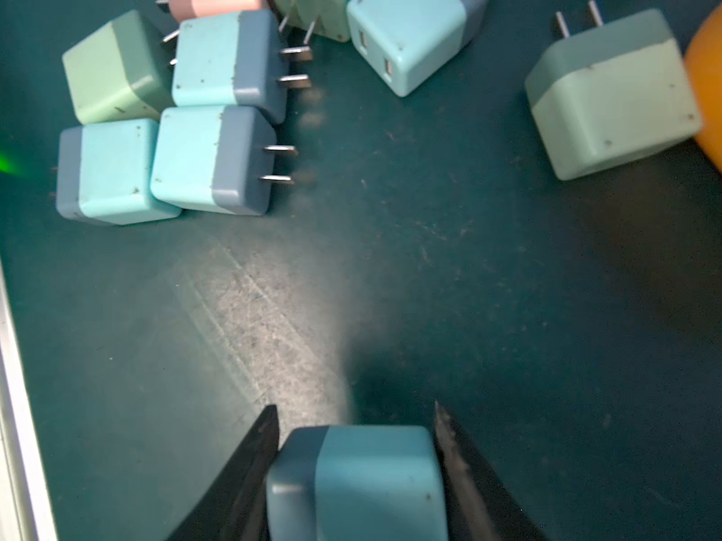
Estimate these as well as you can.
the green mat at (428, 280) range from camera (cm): 13.9
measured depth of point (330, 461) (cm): 7.4
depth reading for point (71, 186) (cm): 13.3
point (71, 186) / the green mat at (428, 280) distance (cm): 17.0
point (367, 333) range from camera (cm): 13.9
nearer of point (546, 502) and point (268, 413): point (268, 413)
